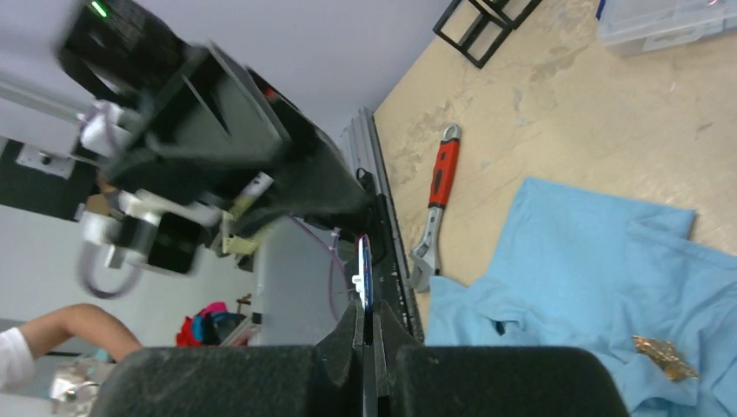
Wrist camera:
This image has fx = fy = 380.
Figure out whether the brooch at pixel (667, 357) or the spot at pixel (489, 114) is nearer the camera.

brooch at pixel (667, 357)

What is the distance between the spot at pixel (574, 77) and the brooch at pixel (667, 357), measured point to point, in inches? Digits only.

12.2

Let me know the depth of the spot at pixel (476, 251). (in inches) Digits only.

18.6

Depth difference? the spot at pixel (574, 77) vs. the spot at pixel (150, 245). (in inches) Digits only.

6.9

Tell me the distance from the viewpoint to the spot at pixel (422, 110). (in inches) Digits only.

26.4

Next, the distance between the spot at pixel (476, 251) and the spot at pixel (150, 245). (in inches) Digits only.

14.0

